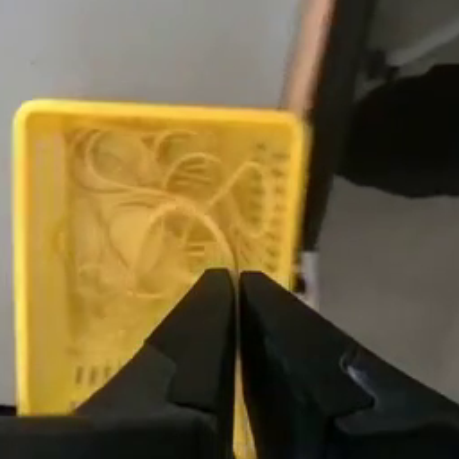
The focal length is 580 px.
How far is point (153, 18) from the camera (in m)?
0.269
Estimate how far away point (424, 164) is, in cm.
67.1
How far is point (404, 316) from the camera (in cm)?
120.1
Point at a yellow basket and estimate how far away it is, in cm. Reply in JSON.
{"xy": [158, 187], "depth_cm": 28.3}
